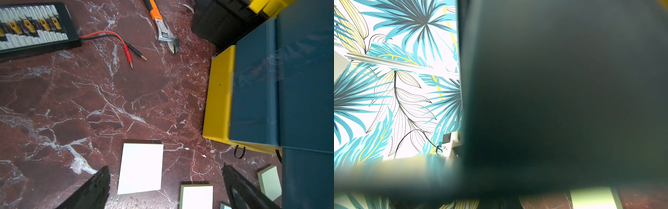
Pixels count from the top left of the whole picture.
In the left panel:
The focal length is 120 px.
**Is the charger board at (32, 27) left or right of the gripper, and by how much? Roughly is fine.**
left by 21 cm

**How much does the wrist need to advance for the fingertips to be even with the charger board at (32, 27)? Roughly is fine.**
about 15 cm

